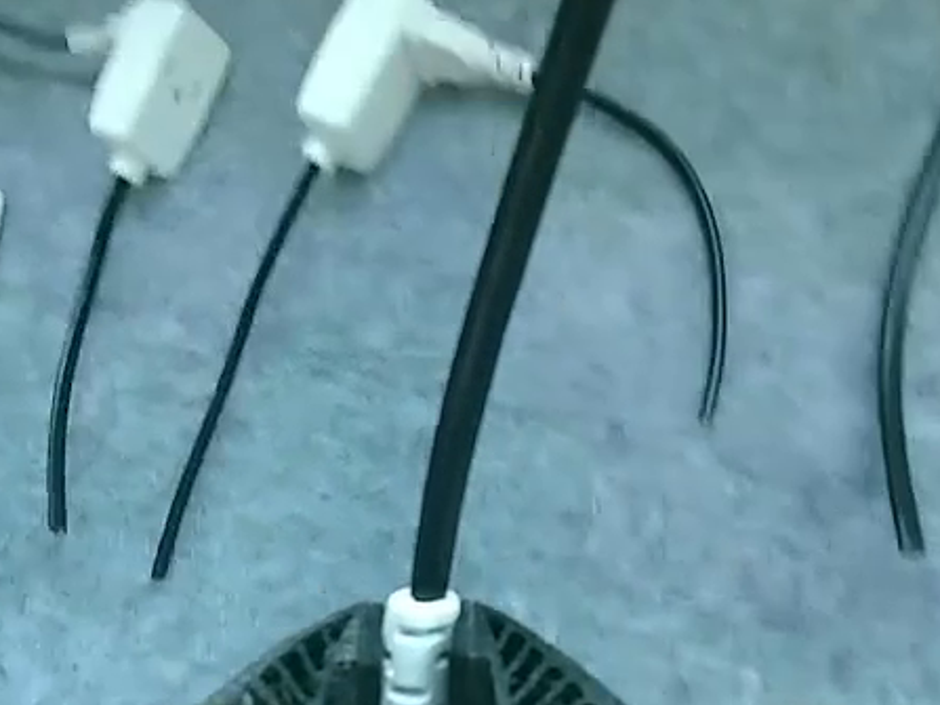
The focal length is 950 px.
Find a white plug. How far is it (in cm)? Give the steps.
Position in the image: (387, 47)
Edges: (359, 172), (452, 17)
Span in the image = sqrt((452 - 359)^2 + (172 - 17)^2) = 181 px
Real span ≈ 5.2 cm
Depth = focal length * real span / span in the image = 950 * 5.2 / 181 = 27.3 cm
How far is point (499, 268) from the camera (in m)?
0.108
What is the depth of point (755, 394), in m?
0.238
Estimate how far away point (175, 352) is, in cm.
30.3
